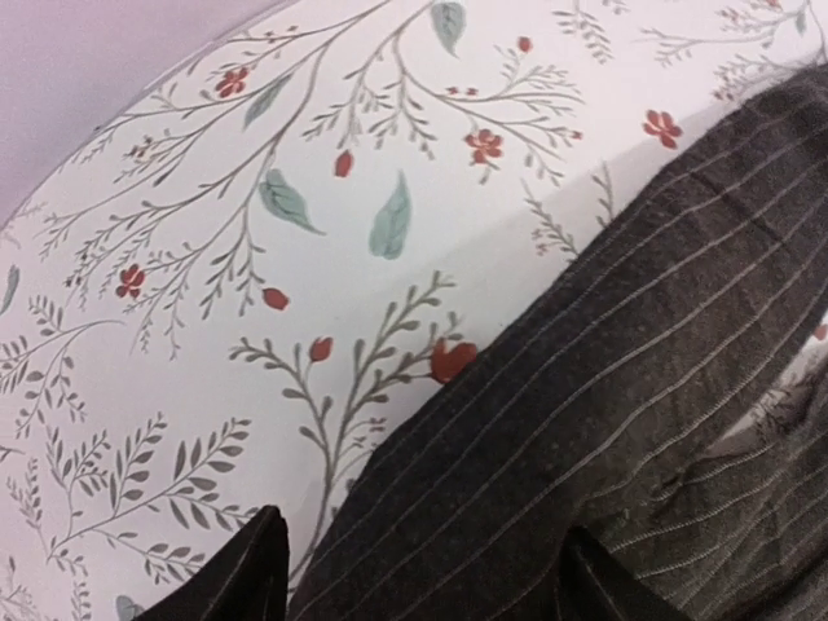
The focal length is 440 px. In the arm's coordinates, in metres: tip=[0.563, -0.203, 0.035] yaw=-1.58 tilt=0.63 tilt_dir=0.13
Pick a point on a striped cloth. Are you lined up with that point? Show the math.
Striped cloth: at (585, 419)
Spot straight below the gripper: (415, 516)
Offset right in the picture ≈ 0.042 m
Offset up in the picture ≈ 0.024 m
Picture right, in the arm's axes = (cos(yaw), sin(yaw)) = (cos(-1.58), sin(-1.58)) = (-0.009, -1.000)
Picture up, in the arm's axes = (-sin(yaw), cos(yaw)) = (1.000, -0.009)
Move = offset right × picture right + offset up × picture up = 0.042 × (-0.009, -1.000) + 0.024 × (1.000, -0.009) = (0.024, -0.042) m
Goal = tip + move = (0.563, -0.203) + (0.024, -0.042) = (0.587, -0.245) m
Distance to move = √(0.024² + (-0.042)²) = 0.048 m
Lined up (within 0.02 m)? 0.048 ≥ 0.02, so no
